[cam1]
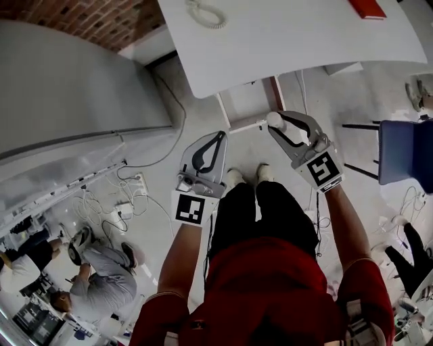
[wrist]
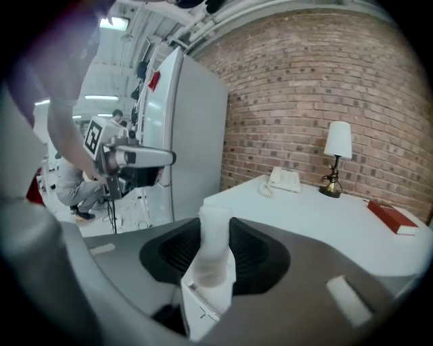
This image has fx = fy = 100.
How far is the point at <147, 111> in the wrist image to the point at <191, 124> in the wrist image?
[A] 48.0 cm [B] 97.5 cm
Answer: [A]
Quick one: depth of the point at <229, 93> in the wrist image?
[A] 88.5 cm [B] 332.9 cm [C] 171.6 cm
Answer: [A]
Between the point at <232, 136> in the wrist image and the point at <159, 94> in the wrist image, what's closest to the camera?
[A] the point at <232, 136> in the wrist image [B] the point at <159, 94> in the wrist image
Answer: [B]
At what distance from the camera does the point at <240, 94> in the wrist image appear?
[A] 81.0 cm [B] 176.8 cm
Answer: [A]
